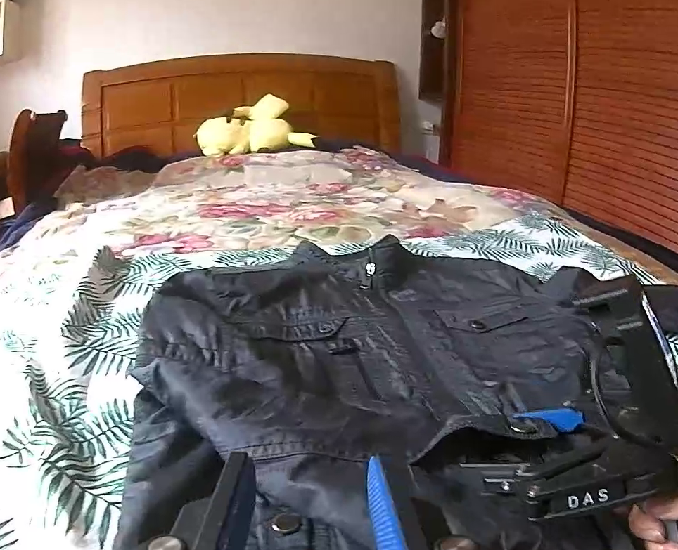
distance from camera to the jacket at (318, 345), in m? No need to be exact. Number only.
0.44
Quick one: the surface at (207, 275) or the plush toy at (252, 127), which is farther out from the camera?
plush toy at (252, 127)
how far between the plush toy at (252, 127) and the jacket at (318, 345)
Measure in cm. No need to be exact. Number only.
148
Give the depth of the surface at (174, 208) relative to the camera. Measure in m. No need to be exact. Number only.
1.09
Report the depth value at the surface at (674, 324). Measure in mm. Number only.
469
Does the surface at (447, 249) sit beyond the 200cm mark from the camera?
no
